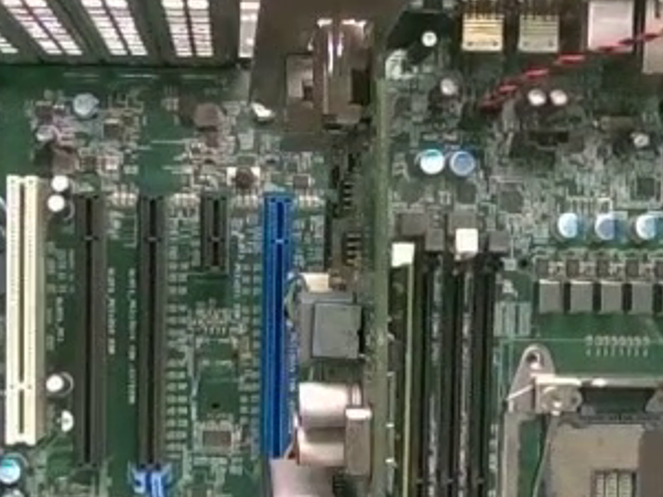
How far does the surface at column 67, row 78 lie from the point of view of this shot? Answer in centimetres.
Looks like 28.1 cm.

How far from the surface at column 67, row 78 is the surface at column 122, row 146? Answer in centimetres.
Around 2.9 cm, point to point.

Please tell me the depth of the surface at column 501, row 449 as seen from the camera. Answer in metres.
0.293 m.

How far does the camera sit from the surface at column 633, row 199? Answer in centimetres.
Estimated at 30.0 cm.

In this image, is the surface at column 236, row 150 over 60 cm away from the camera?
Nope.

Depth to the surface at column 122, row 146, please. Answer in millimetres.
283 mm from the camera.

